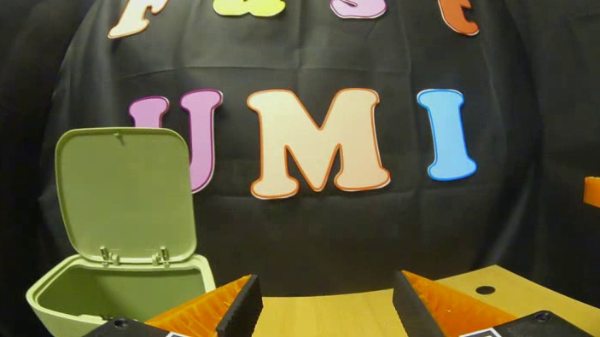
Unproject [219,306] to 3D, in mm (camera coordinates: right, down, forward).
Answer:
(-39, 74, 109)

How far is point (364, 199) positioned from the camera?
0.663 meters

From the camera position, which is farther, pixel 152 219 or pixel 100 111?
pixel 100 111

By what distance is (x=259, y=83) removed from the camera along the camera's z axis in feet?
2.193

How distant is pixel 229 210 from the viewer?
2.183 feet

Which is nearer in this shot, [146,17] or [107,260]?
[107,260]

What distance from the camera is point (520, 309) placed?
14.96 inches

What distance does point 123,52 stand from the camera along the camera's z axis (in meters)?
0.656

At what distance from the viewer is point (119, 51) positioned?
655 millimetres

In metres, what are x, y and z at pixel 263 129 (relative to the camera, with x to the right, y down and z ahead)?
(-0.092, -0.109, 0.662)

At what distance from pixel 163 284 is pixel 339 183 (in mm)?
479

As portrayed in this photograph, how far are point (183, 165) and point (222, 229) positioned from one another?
0.392 m

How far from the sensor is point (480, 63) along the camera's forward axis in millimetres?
668

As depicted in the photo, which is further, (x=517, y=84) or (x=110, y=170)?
(x=517, y=84)

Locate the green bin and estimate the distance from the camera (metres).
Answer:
[120,290], 0.288 metres

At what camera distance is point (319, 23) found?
0.680m

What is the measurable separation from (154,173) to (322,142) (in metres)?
0.434

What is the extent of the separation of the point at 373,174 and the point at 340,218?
0.494 feet
